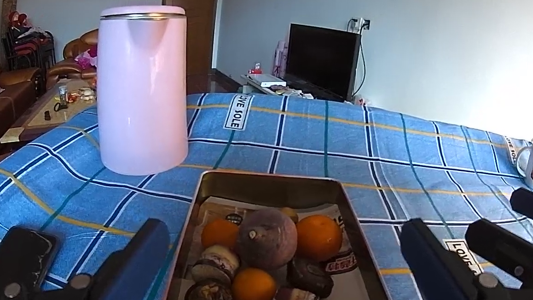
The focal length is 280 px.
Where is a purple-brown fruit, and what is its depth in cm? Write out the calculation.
Position in the image: (267, 236)
Edge pixels: (238, 232), (296, 245)
Size in the image = √((296 − 238)² + (245 − 232)²) = 59 px
Actual size ≈ 4.6 cm
Depth = focal length × actual size / size in the image = 280 × 4.6 / 59 = 21.8 cm
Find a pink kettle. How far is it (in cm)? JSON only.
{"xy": [141, 59], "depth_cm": 29.0}
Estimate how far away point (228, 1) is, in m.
3.826
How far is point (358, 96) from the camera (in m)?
1.817
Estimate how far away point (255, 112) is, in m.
0.495
